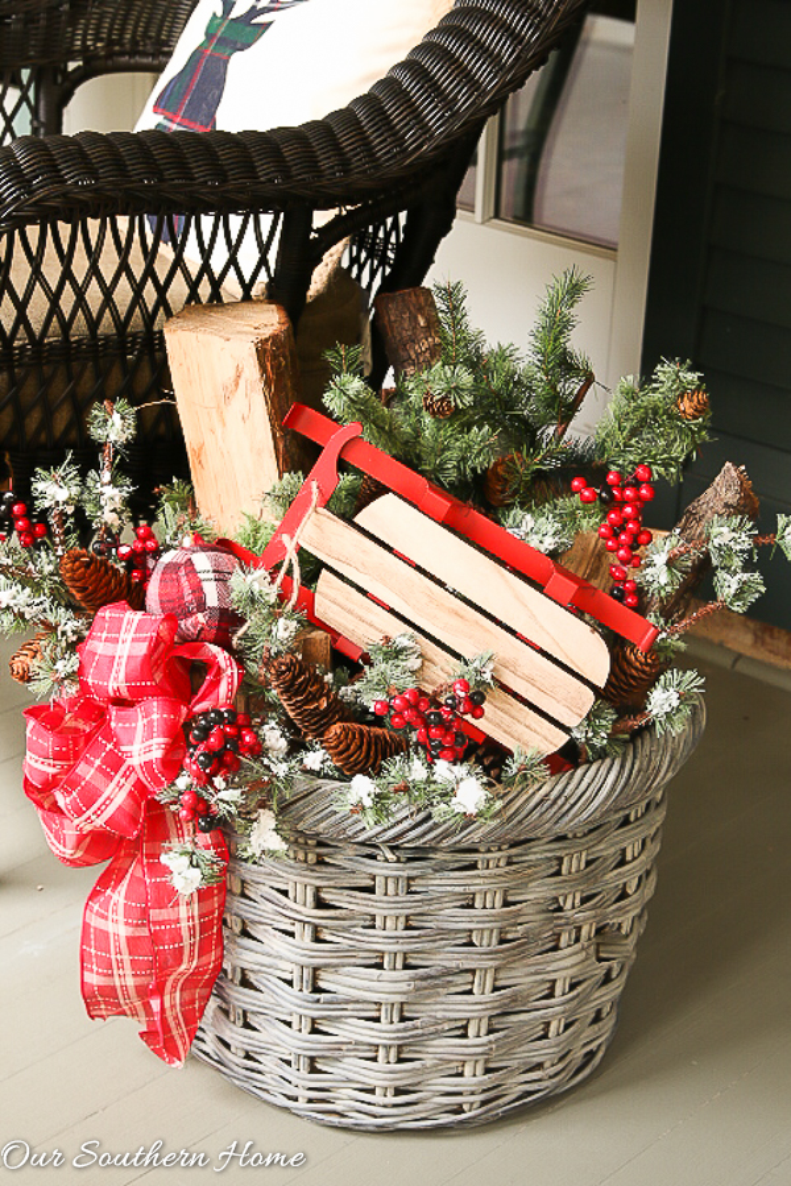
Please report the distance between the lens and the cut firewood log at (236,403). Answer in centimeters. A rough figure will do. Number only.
196
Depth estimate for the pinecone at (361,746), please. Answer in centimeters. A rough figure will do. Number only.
177
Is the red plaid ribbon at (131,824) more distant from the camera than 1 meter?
yes
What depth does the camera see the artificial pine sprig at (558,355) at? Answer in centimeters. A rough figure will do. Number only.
198
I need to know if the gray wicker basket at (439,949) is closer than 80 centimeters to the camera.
no
